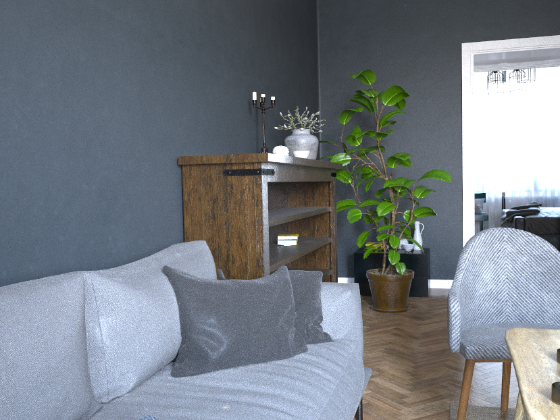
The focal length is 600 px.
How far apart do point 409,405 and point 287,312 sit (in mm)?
984

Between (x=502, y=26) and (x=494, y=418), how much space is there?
13.2 ft

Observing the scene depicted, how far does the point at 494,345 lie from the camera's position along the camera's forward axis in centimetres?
225

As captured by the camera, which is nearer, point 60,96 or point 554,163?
point 60,96

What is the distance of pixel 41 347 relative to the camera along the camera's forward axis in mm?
1360

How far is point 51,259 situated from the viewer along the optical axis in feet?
6.51

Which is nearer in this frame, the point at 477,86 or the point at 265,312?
the point at 265,312

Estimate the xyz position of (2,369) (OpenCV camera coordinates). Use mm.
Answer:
(-575, 329, 1236)

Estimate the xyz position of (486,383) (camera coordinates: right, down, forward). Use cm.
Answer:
(103, 87, 300)

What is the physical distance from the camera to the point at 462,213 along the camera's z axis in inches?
221

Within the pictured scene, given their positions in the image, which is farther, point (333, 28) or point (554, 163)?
point (554, 163)

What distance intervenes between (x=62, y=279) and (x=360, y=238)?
11.7ft

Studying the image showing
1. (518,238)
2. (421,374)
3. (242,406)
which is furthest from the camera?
(421,374)

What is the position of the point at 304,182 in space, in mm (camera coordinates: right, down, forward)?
(192, -209, 4596)

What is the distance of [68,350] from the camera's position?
1447mm

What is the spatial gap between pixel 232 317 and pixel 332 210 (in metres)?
2.61

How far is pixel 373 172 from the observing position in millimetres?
4804

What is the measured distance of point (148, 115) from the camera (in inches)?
103

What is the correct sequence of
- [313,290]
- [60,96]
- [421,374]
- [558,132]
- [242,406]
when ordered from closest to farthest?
[242,406], [60,96], [313,290], [421,374], [558,132]

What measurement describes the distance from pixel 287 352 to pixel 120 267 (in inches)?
25.1

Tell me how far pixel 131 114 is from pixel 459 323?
5.14 ft

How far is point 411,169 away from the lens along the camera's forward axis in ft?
18.8

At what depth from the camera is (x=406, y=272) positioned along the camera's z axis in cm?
489
